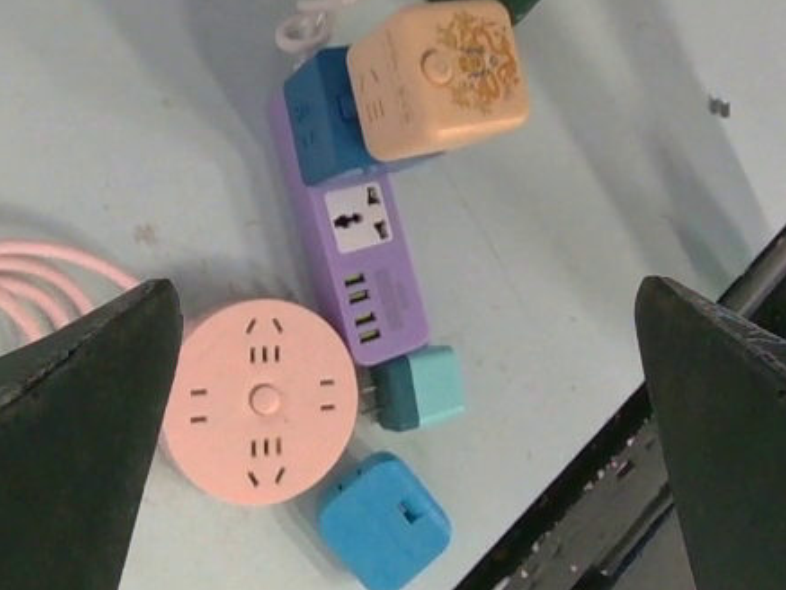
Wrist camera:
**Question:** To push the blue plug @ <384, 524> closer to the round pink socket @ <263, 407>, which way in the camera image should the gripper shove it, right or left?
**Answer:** left

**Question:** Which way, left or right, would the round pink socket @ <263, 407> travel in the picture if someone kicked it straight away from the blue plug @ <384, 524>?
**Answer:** left

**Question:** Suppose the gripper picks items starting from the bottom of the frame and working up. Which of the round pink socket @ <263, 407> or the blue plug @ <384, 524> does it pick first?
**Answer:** the blue plug

